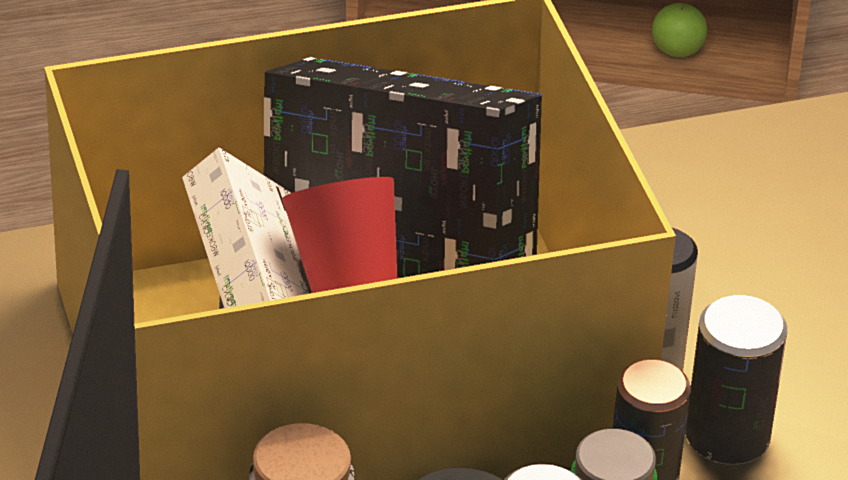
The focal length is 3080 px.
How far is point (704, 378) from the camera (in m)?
2.307
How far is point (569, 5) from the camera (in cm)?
416.6
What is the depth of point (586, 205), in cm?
240.2
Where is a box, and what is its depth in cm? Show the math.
Pixel: (419, 143)
Edge pixels: (264, 165), (538, 173)
Span in pixels = sqrt((538 - 264)^2 + (173 - 165)^2) = 274 px
True span ≈ 21.6 cm
Distance = focal length * true span / span in pixels = 3080 * 21.6 / 274 = 242.8 cm
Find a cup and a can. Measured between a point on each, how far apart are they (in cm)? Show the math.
Cup: pixel (345, 232), depth ≈ 220.3 cm
Can: pixel (735, 379), depth ≈ 228.9 cm
Difference in the image plane ≈ 30.7 cm
Depth difference = 228.9 - 220.3 = 8.6 cm
Straight-line distance = sqrt(difference in the image plane^2 + depth difference^2) = sqrt(30.7^2 + 8.6^2) = 31.9 cm
